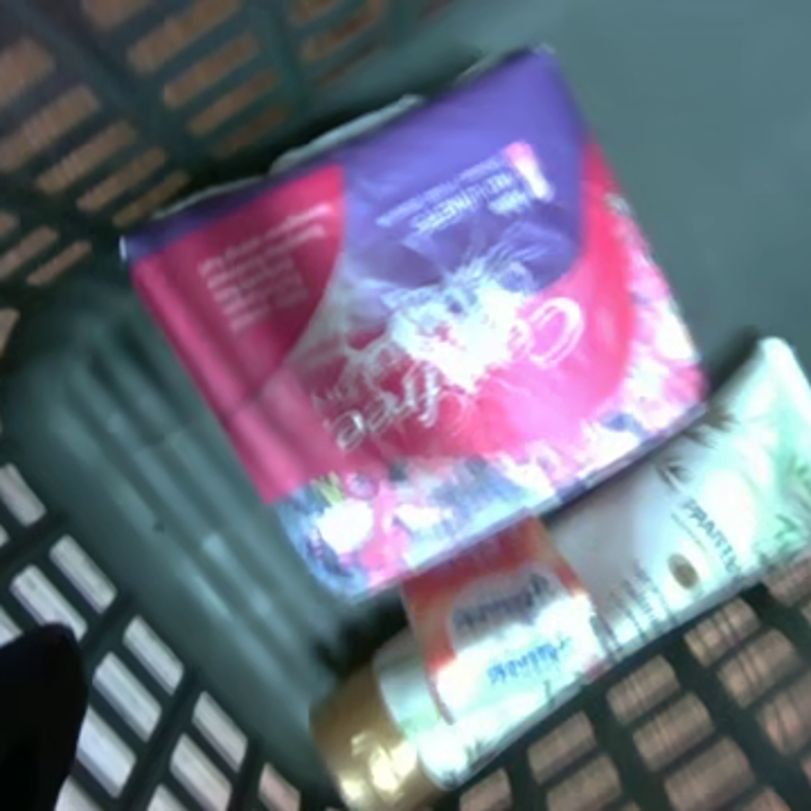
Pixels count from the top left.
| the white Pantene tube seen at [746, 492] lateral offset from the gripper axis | Right: 3.9 in |
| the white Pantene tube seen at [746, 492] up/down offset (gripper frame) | Down: 2.4 in |
